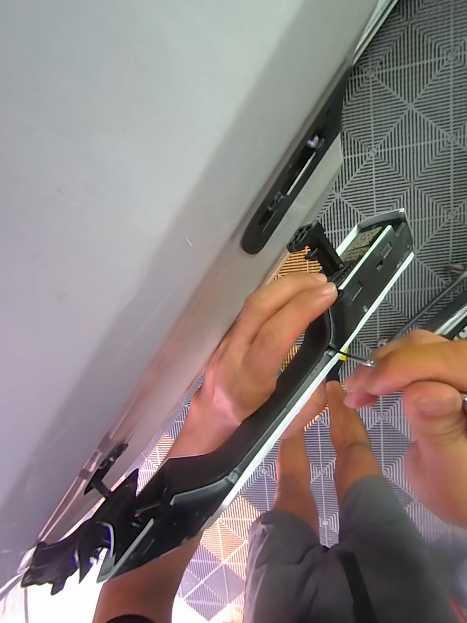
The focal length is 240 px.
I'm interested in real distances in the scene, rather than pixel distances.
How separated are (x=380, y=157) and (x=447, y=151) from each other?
0.767ft

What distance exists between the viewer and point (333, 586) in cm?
38.8

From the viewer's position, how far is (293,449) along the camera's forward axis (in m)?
0.782

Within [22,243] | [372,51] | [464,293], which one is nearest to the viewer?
[22,243]

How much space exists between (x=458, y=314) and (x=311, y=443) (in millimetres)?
688

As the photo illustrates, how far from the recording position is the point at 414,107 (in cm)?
90.5

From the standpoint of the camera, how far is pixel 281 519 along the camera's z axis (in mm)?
536

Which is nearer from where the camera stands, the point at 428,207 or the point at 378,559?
the point at 378,559

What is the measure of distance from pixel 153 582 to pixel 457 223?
4.328ft

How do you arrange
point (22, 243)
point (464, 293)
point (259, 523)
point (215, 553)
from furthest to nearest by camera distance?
point (215, 553) > point (464, 293) > point (259, 523) > point (22, 243)

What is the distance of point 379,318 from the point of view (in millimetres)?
1005

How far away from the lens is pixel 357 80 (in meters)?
0.918

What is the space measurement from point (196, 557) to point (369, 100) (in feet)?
7.510

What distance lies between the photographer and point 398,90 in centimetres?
90.8

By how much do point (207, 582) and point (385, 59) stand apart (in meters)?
2.553

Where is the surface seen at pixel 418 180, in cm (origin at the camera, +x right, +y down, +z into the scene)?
(71.5, -50.2, 91.8)

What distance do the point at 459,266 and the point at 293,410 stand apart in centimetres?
115.9

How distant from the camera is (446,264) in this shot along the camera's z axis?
93.2cm

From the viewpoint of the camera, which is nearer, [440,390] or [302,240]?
[440,390]

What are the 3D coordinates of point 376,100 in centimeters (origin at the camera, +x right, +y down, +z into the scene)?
(54.8, -79.8, 92.1)

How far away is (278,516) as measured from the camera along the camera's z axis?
54.8 cm

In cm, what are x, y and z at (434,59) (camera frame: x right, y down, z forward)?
(73.7, -91.4, 88.1)
